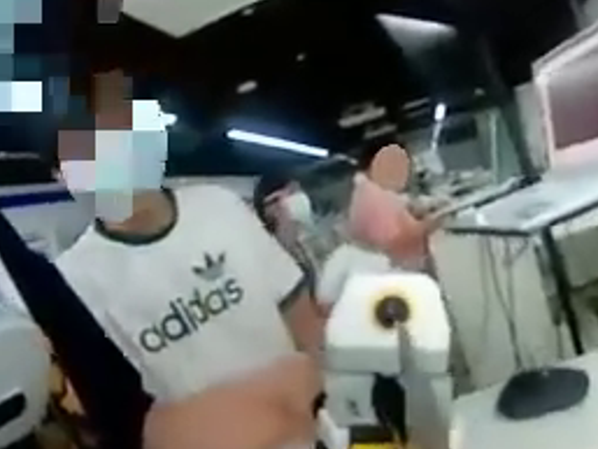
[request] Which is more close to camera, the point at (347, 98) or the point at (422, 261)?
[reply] In this photo, of the point at (347, 98) and the point at (422, 261), the one closer to the camera is the point at (422, 261).
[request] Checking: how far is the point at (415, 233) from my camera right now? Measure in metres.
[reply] The picture puts the point at (415, 233) at a depth of 2.11 meters.
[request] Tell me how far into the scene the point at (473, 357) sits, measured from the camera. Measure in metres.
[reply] The picture puts the point at (473, 357) at a depth of 1.86 meters.
